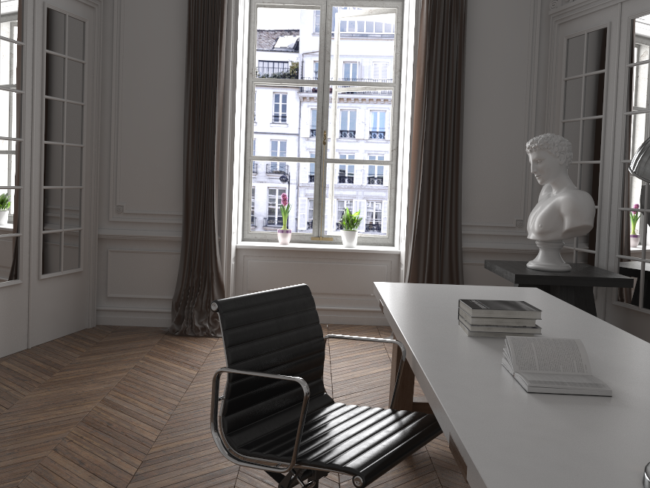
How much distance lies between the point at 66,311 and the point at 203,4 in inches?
107

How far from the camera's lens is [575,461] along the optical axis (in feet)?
4.47

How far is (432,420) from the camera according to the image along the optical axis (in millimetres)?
2104

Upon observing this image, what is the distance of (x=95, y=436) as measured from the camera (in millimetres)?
3269

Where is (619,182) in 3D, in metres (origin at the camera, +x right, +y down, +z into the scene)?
(2.07, -0.44, 4.63)

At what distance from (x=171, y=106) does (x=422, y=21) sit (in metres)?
2.21

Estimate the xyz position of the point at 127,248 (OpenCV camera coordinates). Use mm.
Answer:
(-1680, 34, 5568)

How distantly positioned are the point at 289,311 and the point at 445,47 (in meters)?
3.74

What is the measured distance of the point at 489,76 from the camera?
5466 mm

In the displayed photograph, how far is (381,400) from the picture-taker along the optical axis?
3977mm

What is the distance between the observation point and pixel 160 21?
5.39 m

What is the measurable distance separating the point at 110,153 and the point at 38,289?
51.7 inches

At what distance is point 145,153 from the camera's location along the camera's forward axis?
5.49 metres

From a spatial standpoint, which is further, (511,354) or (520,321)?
(520,321)

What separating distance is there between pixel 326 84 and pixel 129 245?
2.33 metres

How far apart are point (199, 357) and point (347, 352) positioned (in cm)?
111

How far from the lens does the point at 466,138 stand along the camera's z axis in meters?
5.52

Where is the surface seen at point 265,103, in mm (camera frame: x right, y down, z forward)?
(-816, -1931, 8905)

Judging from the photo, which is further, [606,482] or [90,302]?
[90,302]

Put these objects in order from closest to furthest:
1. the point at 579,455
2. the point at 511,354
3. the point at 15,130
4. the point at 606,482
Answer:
the point at 606,482 → the point at 579,455 → the point at 511,354 → the point at 15,130

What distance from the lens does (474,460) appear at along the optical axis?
1347 mm

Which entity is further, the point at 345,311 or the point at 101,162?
the point at 345,311

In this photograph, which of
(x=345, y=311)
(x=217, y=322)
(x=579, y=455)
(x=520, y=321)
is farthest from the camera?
(x=345, y=311)
